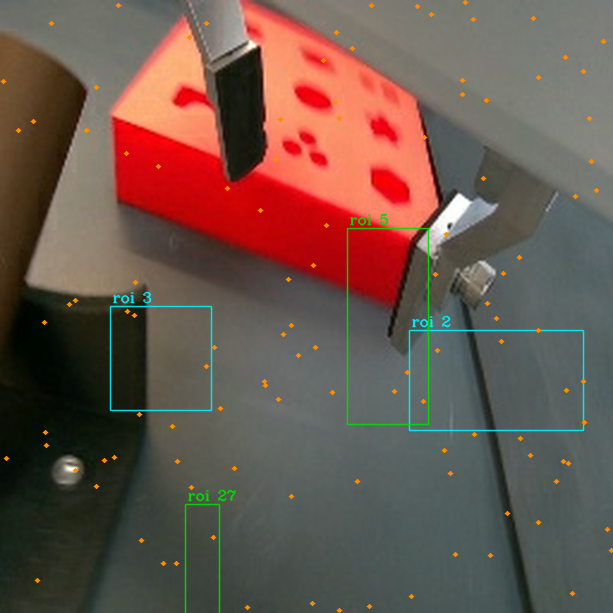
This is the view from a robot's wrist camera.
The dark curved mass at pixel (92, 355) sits 153 mm from the camera.
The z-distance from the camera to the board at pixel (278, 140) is 266 mm.
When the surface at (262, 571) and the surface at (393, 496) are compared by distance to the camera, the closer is the surface at (262, 571).
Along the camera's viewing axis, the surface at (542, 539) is 201 mm out.
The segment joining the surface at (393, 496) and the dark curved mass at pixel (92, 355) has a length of 162 mm.
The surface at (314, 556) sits 179 mm from the camera.
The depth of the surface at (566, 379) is 235 mm.
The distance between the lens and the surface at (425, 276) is 103 mm.
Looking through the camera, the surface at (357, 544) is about 188 mm away.
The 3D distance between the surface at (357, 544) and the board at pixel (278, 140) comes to 200 mm.
